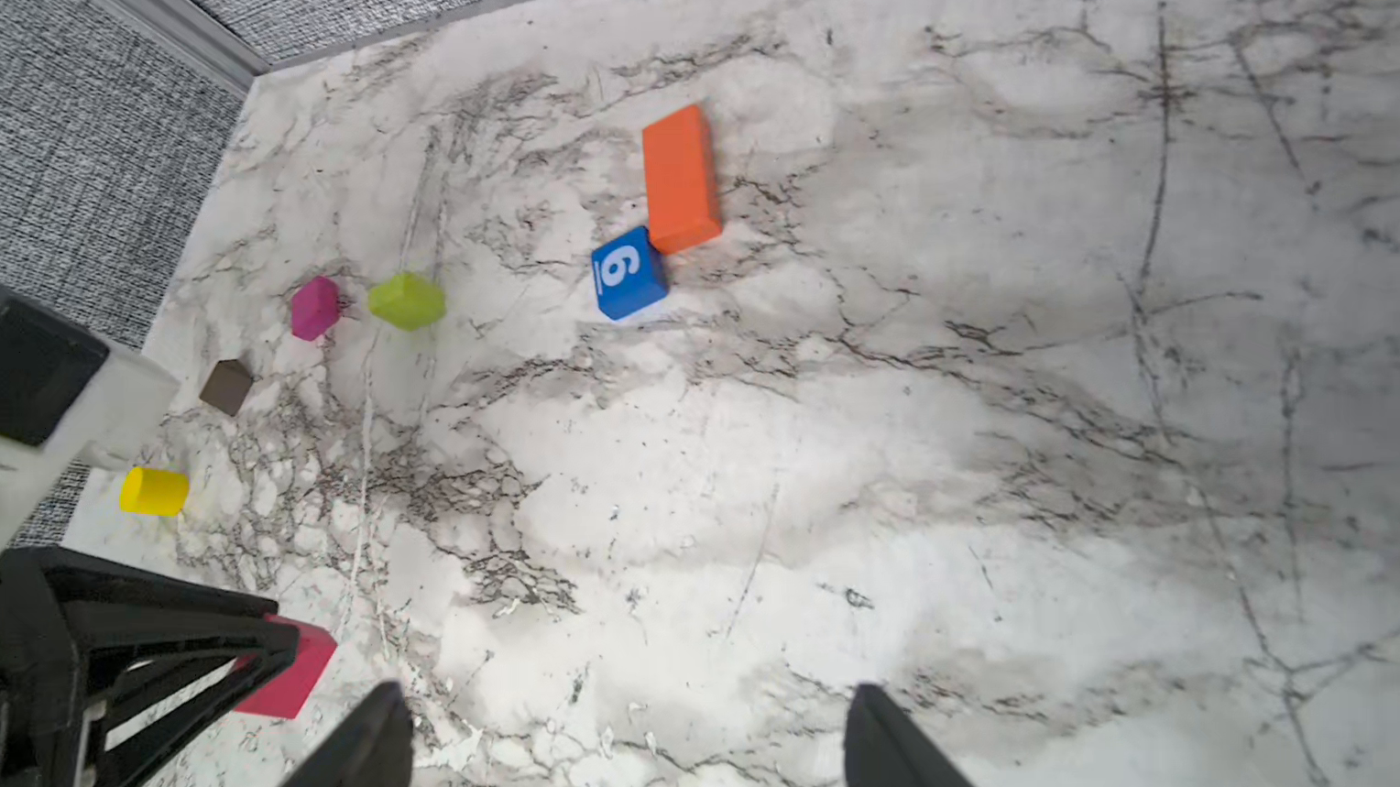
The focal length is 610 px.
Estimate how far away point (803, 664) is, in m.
0.205
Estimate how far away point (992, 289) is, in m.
0.208
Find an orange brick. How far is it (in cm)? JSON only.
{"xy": [679, 180], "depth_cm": 27.5}
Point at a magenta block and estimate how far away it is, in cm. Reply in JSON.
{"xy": [315, 307], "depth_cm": 40.4}
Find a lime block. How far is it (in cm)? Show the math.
Position in the image: (406, 300)
Edges: (378, 317), (440, 286)
Size in the image = sqrt((440 - 378)^2 + (317 - 286)^2) = 69 px
Real size: about 3.8 cm
Depth = focal length * real size / size in the image = 610 * 3.8 / 69 = 33.6 cm
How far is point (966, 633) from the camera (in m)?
0.184
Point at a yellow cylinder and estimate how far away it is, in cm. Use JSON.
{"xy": [152, 491], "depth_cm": 43.2}
